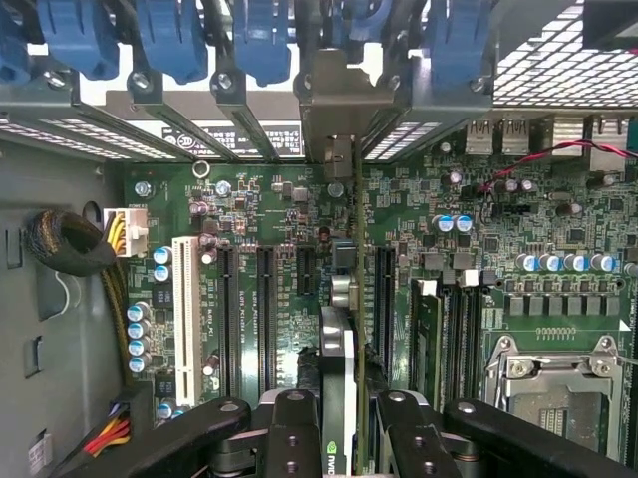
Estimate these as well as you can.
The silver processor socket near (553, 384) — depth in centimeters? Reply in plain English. I'd estimate 21.0 centimetres.
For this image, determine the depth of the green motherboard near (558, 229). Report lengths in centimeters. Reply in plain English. The depth is 20.8 centimetres.
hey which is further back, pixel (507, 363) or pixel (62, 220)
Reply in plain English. Pixel (507, 363) lies farther out.
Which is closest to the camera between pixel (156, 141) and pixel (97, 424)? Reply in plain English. pixel (156, 141)
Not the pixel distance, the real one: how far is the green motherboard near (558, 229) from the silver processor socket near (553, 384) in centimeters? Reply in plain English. Somewhere around 8.4 centimetres.
